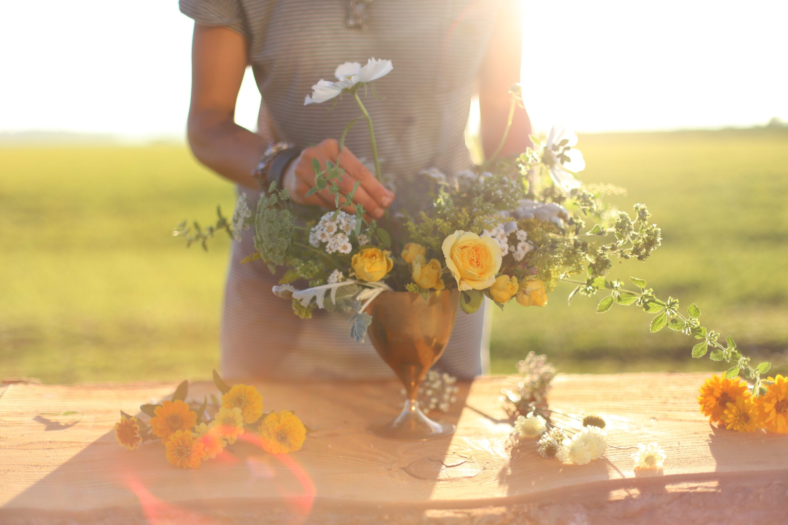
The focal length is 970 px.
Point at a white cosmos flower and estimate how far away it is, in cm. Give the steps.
Location: (348, 79)
Edge pixels: (304, 98), (390, 61)
Span in the image = sqrt((390 - 304)^2 + (98 - 61)^2) = 94 px
True span ≈ 9.0 cm
Depth = focal length * true span / span in the image = 970 * 9.0 / 94 = 92.9 cm
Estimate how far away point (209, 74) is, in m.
1.150
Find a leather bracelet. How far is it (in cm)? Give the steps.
Location: (267, 163)
Edge pixels: (258, 183), (280, 142)
Span in the image = sqrt((280 - 258)^2 + (183 - 142)^2) = 47 px
True span ≈ 5.0 cm
Depth = focal length * true span / span in the image = 970 * 5.0 / 47 = 103.2 cm
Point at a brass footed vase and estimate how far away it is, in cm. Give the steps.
Location: (411, 352)
Edge pixels: (410, 439), (413, 294)
Span in the image = sqrt((413 - 410)^2 + (439 - 294)^2) = 145 px
True span ≈ 14.6 cm
Depth = focal length * true span / span in the image = 970 * 14.6 / 145 = 97.7 cm
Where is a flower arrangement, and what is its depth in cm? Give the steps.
Location: (462, 234)
Edge pixels: (183, 224), (770, 366)
Span in the image = sqrt((770 - 183)^2 + (366 - 224)^2) = 604 px
True span ≈ 59.0 cm
Depth = focal length * true span / span in the image = 970 * 59.0 / 604 = 94.8 cm
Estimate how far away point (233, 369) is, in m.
1.321
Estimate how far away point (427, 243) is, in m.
0.943
